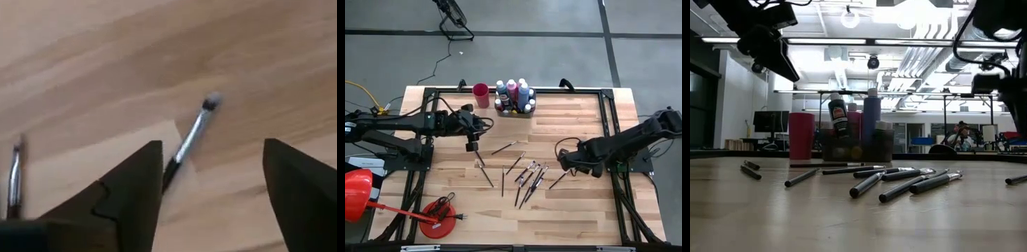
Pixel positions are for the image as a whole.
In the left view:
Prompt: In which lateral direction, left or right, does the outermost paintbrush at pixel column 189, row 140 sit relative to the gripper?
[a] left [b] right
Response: a

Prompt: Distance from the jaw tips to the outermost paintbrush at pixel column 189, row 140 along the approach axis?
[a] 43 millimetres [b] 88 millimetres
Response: a

